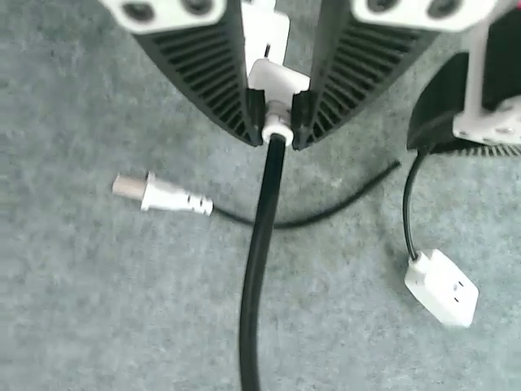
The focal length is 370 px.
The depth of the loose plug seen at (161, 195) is 19.3 cm.
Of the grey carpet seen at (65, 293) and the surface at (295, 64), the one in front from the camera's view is the surface at (295, 64).
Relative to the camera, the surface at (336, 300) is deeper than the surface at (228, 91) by 15.5 cm.
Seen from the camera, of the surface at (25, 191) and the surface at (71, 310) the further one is the surface at (71, 310).
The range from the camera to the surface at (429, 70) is 20.6 cm.
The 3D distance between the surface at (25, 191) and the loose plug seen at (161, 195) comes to 7.9 cm.
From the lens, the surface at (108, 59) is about 18.4 cm away.
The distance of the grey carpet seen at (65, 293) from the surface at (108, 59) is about 14.4 cm.
